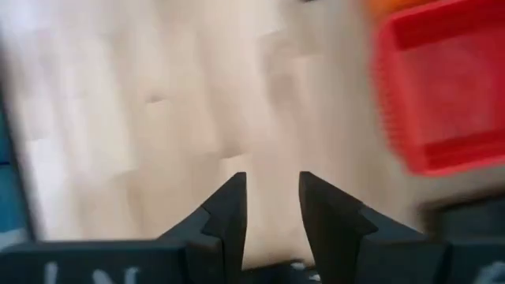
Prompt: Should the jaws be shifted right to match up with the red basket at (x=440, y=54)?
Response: yep

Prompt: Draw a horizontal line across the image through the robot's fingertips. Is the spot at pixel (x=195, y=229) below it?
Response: yep

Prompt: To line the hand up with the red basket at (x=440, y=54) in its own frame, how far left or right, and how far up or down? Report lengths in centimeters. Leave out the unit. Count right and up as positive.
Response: [26.6, 4.6]

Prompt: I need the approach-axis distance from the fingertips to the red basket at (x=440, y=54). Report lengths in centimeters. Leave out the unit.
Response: 29.9

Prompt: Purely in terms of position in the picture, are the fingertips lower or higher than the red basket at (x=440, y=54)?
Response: lower

